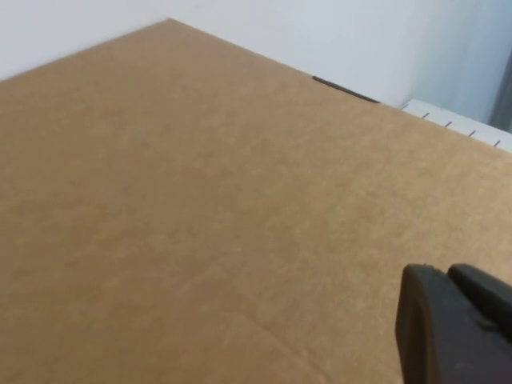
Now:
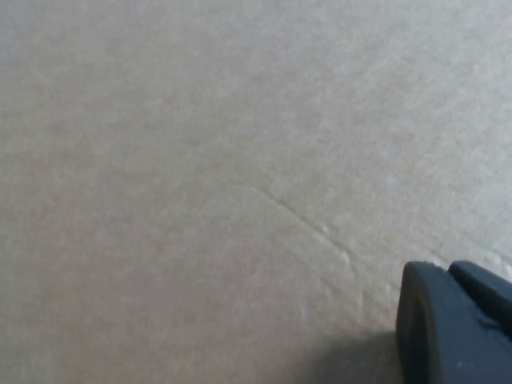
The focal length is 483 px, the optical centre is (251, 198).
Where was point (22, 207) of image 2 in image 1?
[43, 338]
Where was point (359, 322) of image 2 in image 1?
out of view
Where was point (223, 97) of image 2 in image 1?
[216, 231]
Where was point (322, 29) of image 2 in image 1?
[299, 168]
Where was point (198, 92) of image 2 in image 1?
[195, 227]
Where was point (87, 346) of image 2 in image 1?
out of view
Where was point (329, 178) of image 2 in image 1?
[307, 303]
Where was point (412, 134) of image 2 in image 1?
[377, 262]
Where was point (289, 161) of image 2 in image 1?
[272, 289]
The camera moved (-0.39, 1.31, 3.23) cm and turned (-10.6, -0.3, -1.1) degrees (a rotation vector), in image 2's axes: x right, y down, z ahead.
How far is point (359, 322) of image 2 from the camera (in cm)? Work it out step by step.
Match in image 1: out of view, so can't triangulate
Estimated depth ≈ 13.4 cm
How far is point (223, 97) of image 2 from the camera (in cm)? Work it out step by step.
Match in image 1: (216, 231)
Lens distortion: small
With the camera's turn undone = (216, 231) rotated by (10.6, 0.3, 1.1) degrees = (219, 141)
Parallax in y = 141 - 97 = 44 px
Pixels from centre = 141 - 198 = -57 px
Depth = (focal length × move down - pixels from centre × move ahead) / parallax = (483 × 1.31 - (-57) × 3.23) / 44 = (632.73 - (-184.11)) / 44 = 816.84 / 44 = 18.6 cm
